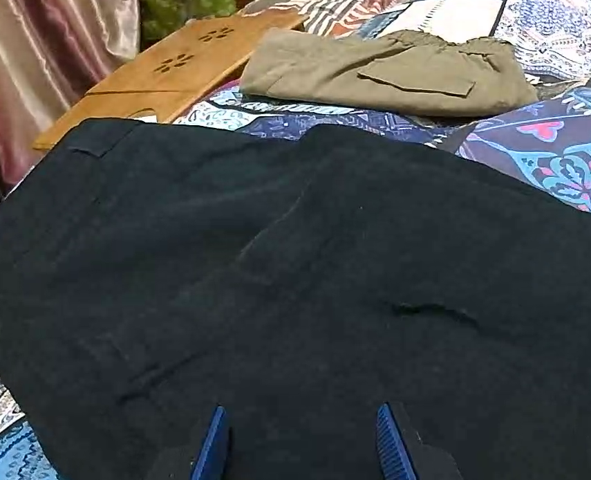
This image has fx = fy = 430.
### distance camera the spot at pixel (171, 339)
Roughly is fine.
The camera is 0.16 metres from the spot at pixel (171, 339).

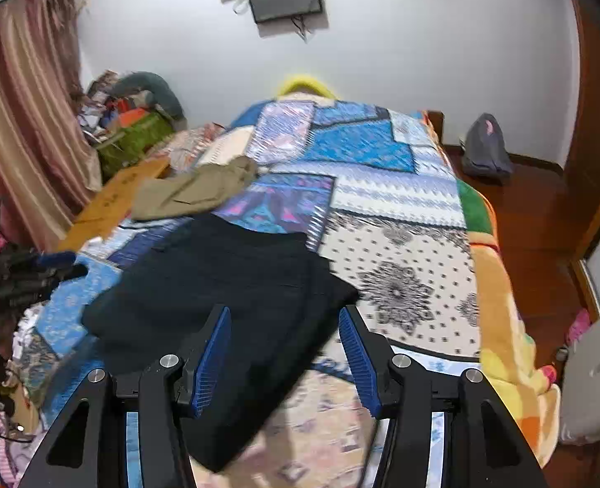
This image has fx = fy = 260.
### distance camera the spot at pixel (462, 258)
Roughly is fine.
The camera is 0.32 metres from the spot at pixel (462, 258).

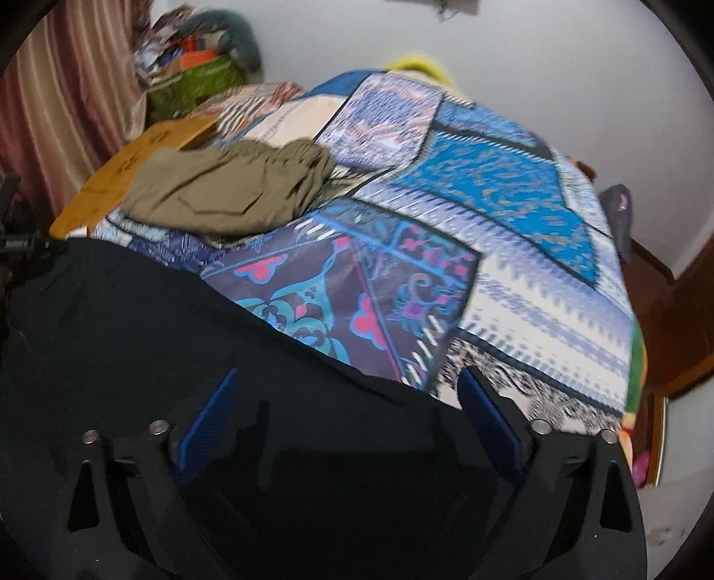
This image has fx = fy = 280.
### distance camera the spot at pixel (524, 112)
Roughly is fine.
The camera is 0.93 metres from the spot at pixel (524, 112).

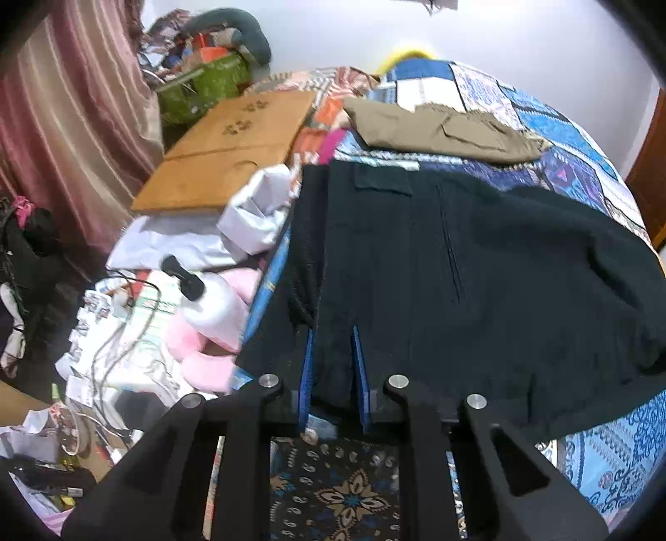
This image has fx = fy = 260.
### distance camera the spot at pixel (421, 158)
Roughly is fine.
The camera is 0.34 metres from the spot at pixel (421, 158).

